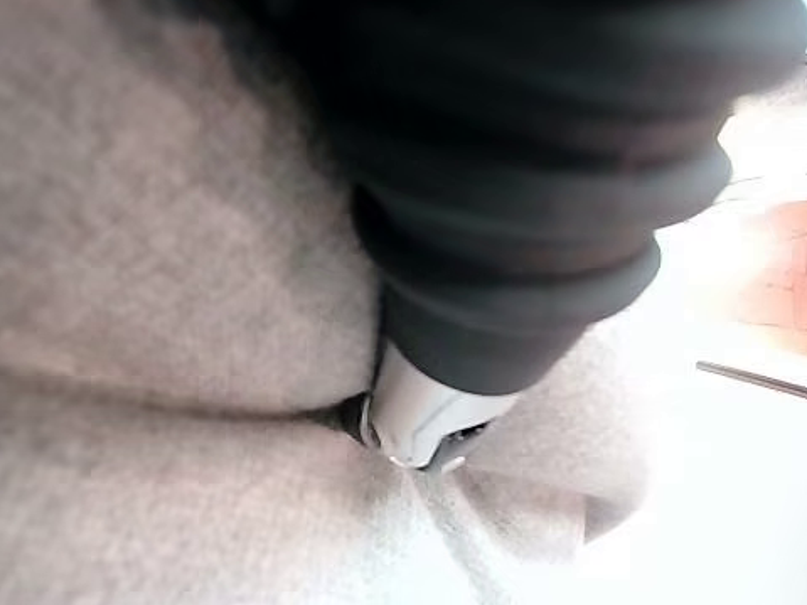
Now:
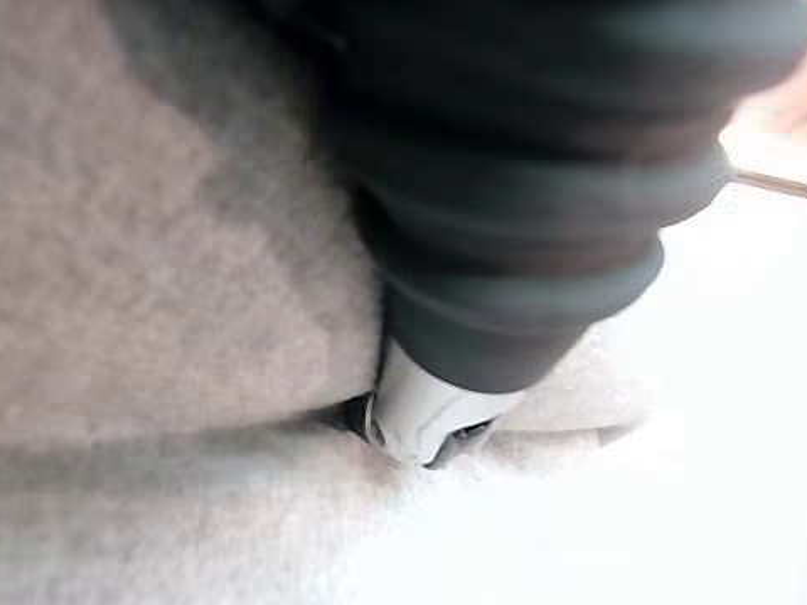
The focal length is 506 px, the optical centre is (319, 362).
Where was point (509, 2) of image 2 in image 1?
on the gripper
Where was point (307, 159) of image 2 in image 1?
moved
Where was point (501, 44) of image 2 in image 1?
on the gripper
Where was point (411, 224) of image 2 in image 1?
on the gripper
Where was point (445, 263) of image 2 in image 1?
on the gripper
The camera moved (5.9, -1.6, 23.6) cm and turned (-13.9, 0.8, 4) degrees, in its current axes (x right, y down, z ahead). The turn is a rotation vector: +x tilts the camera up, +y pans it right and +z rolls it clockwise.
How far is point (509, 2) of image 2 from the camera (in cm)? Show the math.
Same point in image 1: it moves with the camera, so can't triangulate
Depth by eye ≈ 4.5 cm
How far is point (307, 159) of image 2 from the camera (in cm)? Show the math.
Same point in image 1: it moved, so can't triangulate
Depth by eye ≈ 6.8 cm
